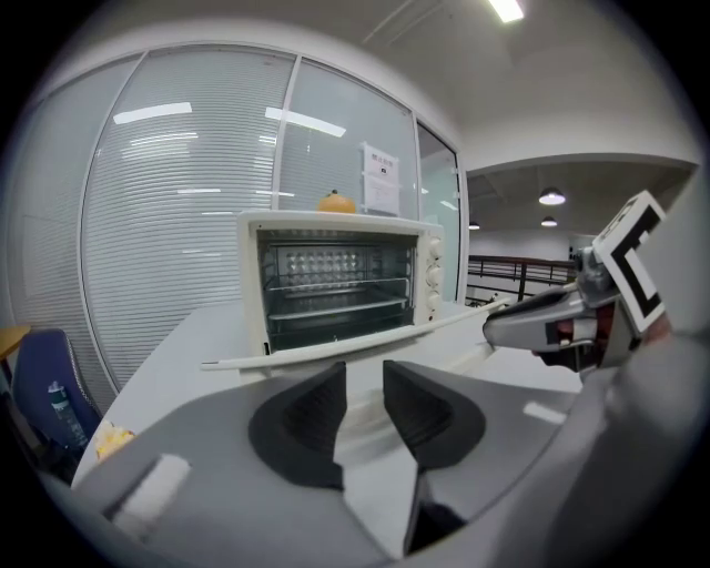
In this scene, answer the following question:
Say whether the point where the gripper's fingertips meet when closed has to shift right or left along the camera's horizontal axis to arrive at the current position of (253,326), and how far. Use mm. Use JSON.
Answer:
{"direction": "left", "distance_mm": 171}

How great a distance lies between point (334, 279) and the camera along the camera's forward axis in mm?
525

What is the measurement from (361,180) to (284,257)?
787 mm

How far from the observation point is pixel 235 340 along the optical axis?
34.8 cm

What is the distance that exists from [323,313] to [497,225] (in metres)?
6.139

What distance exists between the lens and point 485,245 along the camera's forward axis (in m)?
4.595

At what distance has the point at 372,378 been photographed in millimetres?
246

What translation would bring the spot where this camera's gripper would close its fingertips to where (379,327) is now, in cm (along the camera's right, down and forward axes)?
(4.7, 5.3, 26.5)

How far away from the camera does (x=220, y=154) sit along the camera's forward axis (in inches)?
20.69

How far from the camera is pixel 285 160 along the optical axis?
2.309 feet

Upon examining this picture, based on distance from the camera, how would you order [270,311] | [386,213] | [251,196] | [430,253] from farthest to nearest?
[386,213]
[251,196]
[430,253]
[270,311]

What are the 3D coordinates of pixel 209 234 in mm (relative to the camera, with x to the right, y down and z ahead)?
(-642, -206, 575)

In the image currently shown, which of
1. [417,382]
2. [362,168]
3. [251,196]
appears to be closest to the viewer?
[417,382]

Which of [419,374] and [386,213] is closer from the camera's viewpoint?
[419,374]

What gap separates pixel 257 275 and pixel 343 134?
3.564ft

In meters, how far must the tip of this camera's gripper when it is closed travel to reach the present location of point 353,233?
0.251

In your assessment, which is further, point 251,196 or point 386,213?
point 386,213

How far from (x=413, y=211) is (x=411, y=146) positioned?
1.909 feet

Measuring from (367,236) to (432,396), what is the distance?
33.3 centimetres

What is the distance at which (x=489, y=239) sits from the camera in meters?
4.431

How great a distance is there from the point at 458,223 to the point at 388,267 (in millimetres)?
1876

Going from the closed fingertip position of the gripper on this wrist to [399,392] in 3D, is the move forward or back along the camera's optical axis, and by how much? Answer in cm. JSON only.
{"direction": "back", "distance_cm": 2.6}

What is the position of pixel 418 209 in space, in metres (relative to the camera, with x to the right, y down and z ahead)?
(0.510, -0.593, 1.250)

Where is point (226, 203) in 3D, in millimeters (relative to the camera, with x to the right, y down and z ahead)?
(-578, -350, 596)

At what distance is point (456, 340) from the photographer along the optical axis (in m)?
0.348

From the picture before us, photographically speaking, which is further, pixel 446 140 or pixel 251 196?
pixel 446 140

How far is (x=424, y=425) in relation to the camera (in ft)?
0.203
